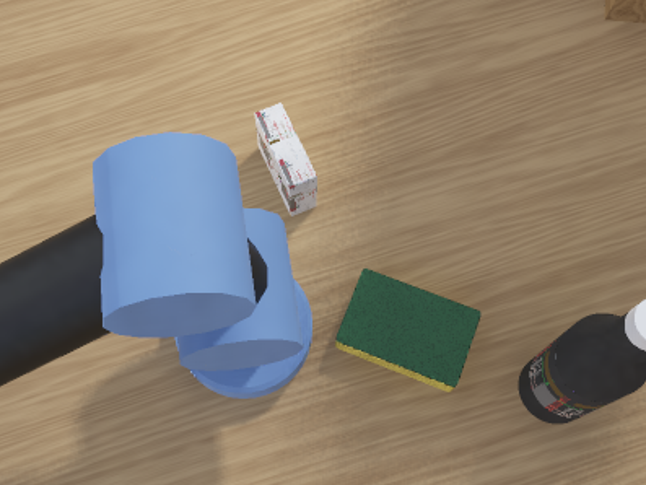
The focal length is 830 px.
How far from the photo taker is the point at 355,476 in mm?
708

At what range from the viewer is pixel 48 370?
73.2 cm

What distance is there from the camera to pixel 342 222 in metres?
0.79

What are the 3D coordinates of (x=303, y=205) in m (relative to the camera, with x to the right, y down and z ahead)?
(-0.018, -0.034, 0.774)

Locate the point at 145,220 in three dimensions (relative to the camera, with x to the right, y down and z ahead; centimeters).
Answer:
(-10.0, -1.2, 46.2)

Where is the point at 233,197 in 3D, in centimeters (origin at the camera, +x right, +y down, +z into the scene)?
(-5.4, -2.7, 49.5)

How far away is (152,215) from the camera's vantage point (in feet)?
1.52

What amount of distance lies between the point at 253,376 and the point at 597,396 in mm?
269

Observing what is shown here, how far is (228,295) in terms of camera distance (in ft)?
1.52

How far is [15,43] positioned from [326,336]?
44.8 centimetres

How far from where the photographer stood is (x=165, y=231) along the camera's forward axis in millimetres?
460

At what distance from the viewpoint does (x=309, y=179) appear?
28.55 inches

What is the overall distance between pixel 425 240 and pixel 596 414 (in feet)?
0.68

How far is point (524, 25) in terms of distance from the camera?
2.828 ft

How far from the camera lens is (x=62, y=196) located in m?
0.79
